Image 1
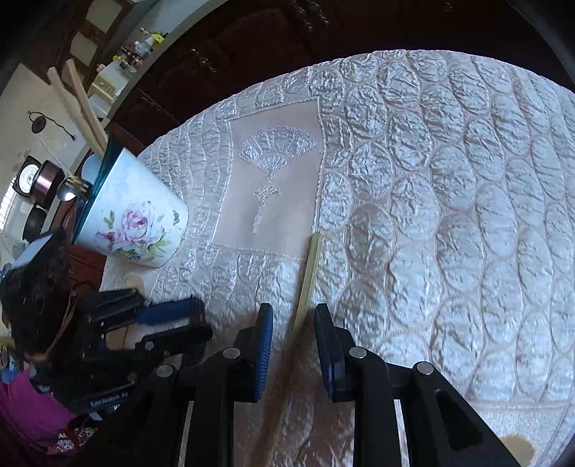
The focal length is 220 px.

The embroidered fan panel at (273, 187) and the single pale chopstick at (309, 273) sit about 0.077 metres from each other.
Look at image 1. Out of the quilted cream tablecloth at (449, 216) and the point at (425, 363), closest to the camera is the point at (425, 363).
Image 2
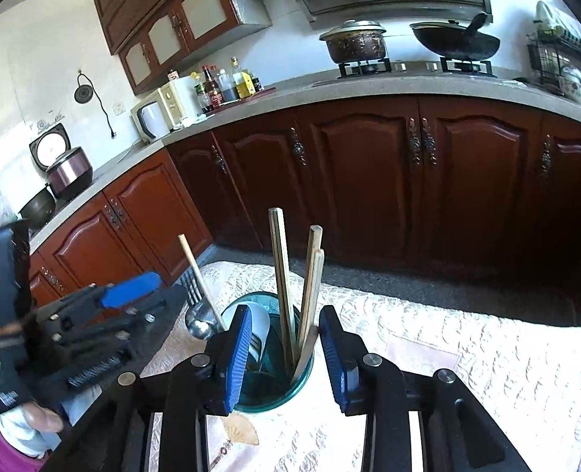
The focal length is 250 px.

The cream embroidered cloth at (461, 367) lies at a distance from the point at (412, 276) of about 0.786 metres.
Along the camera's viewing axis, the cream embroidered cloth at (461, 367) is 0.213 metres out.
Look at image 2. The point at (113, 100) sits 1.189 metres from the camera.
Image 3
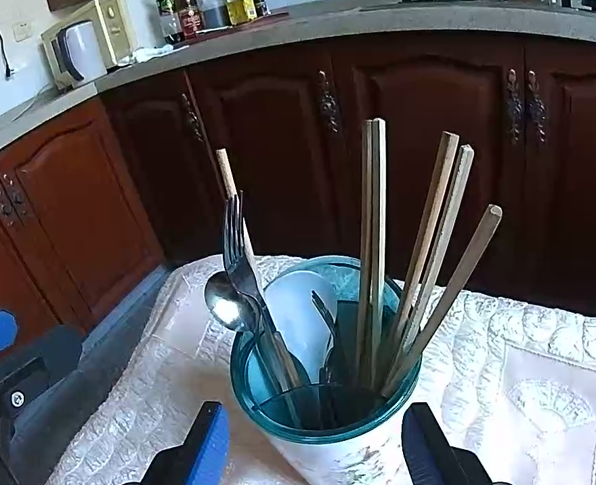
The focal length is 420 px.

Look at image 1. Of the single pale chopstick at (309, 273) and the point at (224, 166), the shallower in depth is the single pale chopstick at (309, 273).
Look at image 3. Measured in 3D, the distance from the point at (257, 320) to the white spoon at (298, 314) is 0.044 metres.
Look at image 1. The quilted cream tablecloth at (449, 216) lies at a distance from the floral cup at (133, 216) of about 0.250 metres.
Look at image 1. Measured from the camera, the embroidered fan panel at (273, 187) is 0.169 metres away.
